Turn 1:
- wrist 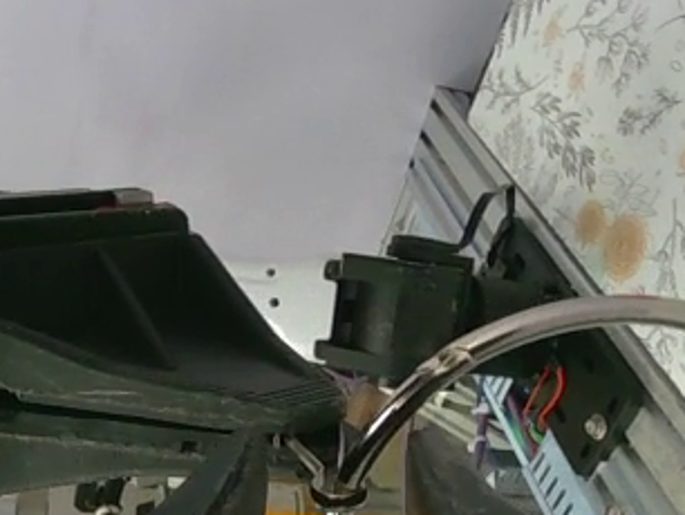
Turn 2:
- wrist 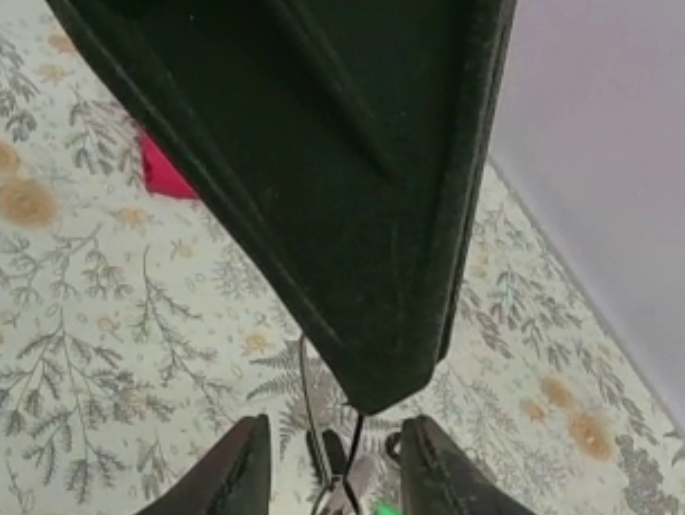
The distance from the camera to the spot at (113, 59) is 116 millimeters.
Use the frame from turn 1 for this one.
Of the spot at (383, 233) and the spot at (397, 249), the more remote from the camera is the spot at (383, 233).
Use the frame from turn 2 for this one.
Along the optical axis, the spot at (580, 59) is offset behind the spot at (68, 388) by 354 millimeters.
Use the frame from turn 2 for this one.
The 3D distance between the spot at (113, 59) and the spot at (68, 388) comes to 377 millimeters.
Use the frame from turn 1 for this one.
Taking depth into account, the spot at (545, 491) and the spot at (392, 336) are 156 millimeters apart.
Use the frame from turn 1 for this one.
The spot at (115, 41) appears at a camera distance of 717 millimeters.
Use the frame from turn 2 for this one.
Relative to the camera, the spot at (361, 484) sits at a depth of 507 millimeters.
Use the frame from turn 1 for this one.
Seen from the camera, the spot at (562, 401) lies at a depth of 535 millimeters.
